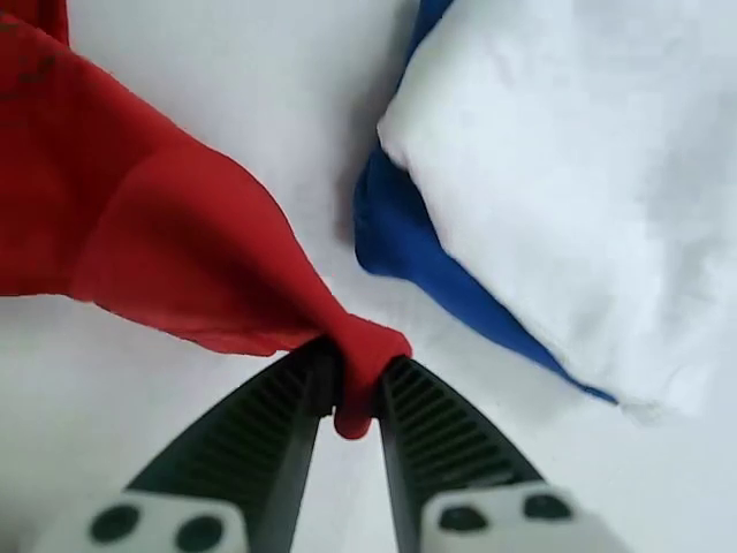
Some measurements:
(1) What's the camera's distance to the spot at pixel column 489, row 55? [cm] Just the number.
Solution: 17.4
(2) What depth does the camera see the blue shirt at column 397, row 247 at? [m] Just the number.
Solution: 0.207
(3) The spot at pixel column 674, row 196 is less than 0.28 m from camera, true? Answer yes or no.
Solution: Yes
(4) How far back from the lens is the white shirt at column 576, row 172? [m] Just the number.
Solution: 0.189
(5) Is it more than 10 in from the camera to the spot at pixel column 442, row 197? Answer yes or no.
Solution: No
